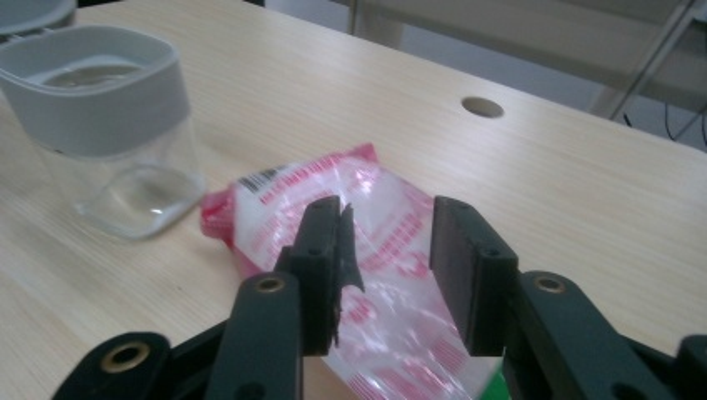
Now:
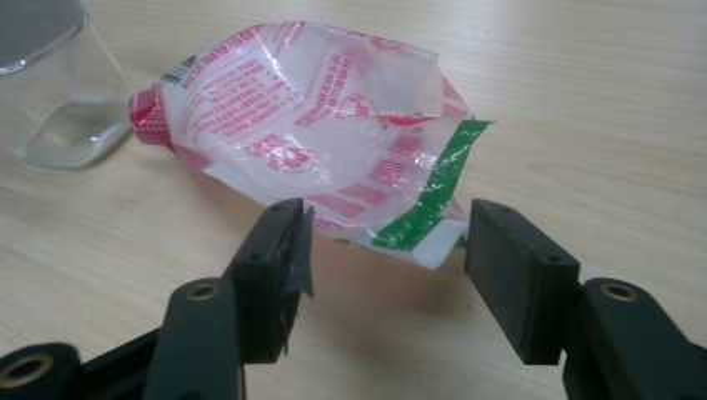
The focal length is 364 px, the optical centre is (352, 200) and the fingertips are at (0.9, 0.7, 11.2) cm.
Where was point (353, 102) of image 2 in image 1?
[415, 259]
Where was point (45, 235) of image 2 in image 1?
[89, 308]
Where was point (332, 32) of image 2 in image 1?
[409, 191]
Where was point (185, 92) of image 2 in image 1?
[263, 208]
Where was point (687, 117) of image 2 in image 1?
out of view
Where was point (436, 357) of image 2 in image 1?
out of view
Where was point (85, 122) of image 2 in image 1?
[152, 190]
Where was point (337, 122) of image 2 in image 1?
[399, 277]
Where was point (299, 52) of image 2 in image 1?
[373, 196]
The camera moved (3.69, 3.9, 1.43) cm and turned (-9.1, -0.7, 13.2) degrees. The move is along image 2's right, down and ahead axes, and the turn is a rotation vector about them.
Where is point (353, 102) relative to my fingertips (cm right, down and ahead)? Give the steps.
Match in image 1: (415, 259)
Lens distortion: small
With the camera's turn undone = (415, 259) rotated by (9.1, 0.7, -13.2) degrees = (424, 185)
Disparity in y = 185 - 102 = 83 px
Pixels from centre = 185 - 200 = -15 px
Depth = (focal length * move down - pixels from centre * move ahead) / disparity = (364 * 3.9 - (-15) * 1.43) / 83 = (1419.6 - (-21.45)) / 83 = 1441.05 / 83 = 17.4 cm
Right of the camera = (x - centre x) * depth / focal length = (353 - 352) * 17.4 / 364 = 0.0 cm
Down from the camera = (y - centre y) * depth / focal length = (102 - 200) * 17.4 / 364 = -4.7 cm
From the fingertips = (right, down, depth) - fingertips = (0.0, -4.7, 17.4) - (0.9, 0.7, 11.2) = (-0.9, -5.4, 6.2) cm
Would closing now pinch that exact spot? no
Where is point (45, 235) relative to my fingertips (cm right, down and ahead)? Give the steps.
Match in image 1: (89, 308)
Lens distortion: small
With the camera's turn undone = (89, 308) rotated by (9.1, 0.7, -13.2) degrees = (131, 300)
Disparity in x = 131 - 45 = 86 px
Pixels from centre = 131 - 352 = -221 px
Depth = (focal length * move right - pixels from centre * move ahead) / disparity = (364 * 3.69 - (-221) * 1.43) / 86 = (1343.16 - (-316.03)) / 86 = 1659.19 / 86 = 19.3 cm
Right of the camera ~ -16.5 cm
Down from the camera ~ 1.9 cm
From the fingertips = (right, down, depth) - fingertips = (-16.5, 1.9, 19.3) - (0.9, 0.7, 11.2) = (-17.4, 1.2, 8.1) cm
Would closing now pinch that exact spot? no
